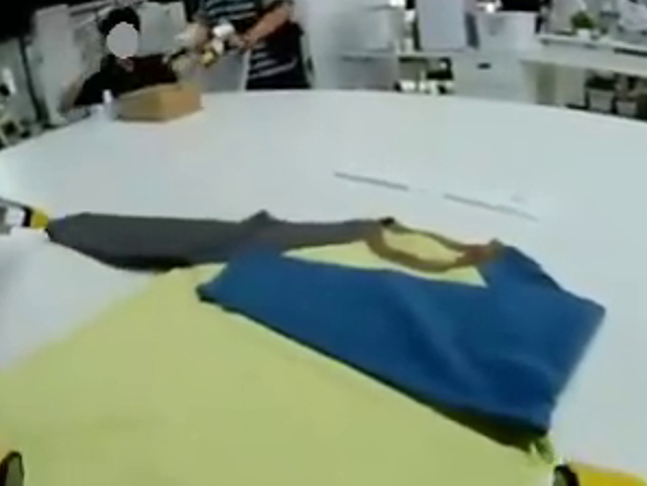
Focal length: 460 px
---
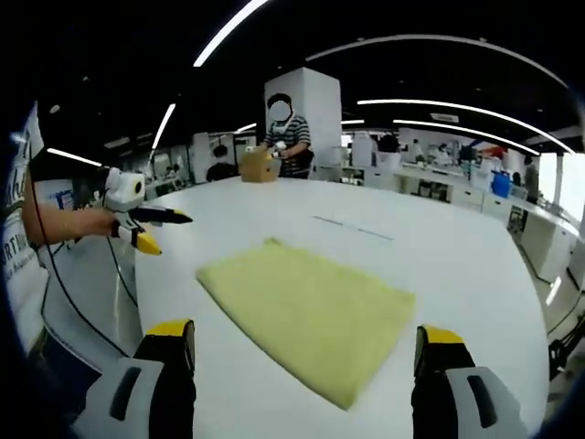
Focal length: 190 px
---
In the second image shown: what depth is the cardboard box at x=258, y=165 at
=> Approximately 133.9cm
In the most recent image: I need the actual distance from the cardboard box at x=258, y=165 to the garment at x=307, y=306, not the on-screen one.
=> Approximately 127.5cm
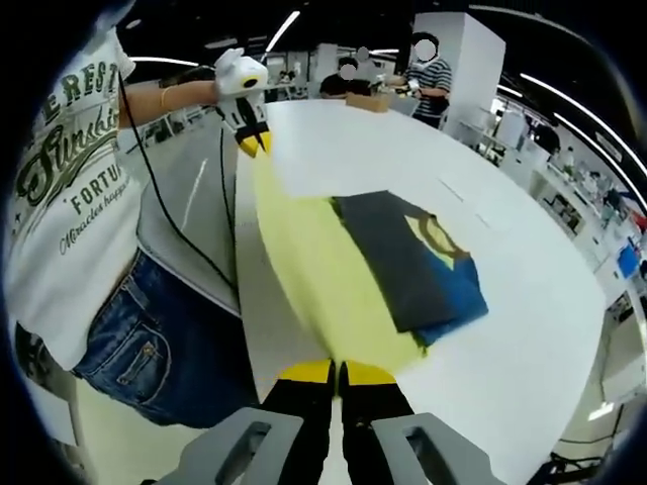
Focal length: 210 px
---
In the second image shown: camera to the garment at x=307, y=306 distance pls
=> Approximately 27.5cm
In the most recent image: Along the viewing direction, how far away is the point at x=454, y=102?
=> Approximately 184.4cm
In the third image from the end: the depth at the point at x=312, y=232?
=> Approximately 47.5cm
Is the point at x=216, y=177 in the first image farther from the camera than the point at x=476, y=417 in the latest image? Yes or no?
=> Yes
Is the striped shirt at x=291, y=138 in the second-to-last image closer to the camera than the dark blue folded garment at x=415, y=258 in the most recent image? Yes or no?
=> No
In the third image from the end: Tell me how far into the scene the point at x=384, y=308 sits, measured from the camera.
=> Approximately 33.0cm
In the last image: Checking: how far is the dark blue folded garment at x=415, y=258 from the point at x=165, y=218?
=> Approximately 37.2cm
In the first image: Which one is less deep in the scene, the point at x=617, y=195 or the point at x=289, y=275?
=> The point at x=289, y=275
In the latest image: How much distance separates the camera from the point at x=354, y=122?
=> Approximately 90.8cm
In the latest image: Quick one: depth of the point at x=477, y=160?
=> Approximately 78.5cm
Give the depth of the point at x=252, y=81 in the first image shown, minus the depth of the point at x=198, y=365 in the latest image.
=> 145.8cm
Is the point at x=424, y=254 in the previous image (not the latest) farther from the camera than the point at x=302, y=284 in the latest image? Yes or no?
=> Yes
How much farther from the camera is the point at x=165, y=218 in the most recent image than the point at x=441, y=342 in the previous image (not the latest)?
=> 13.8cm
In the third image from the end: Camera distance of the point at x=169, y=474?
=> Approximately 22.3cm
